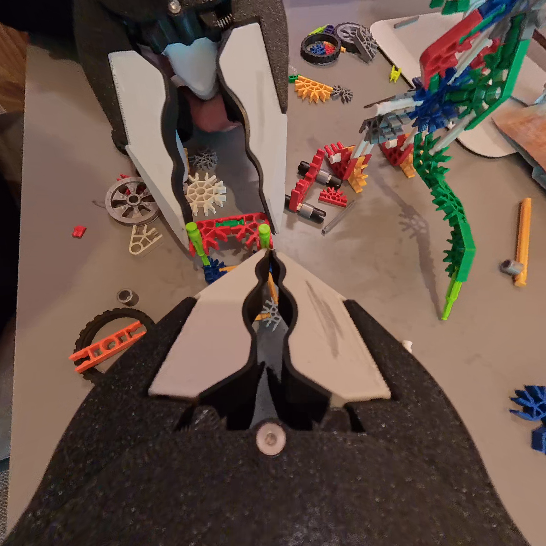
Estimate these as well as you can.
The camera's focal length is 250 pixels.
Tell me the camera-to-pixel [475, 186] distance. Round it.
22 centimeters
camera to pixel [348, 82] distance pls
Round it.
27 centimeters
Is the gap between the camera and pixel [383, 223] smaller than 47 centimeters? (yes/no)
yes
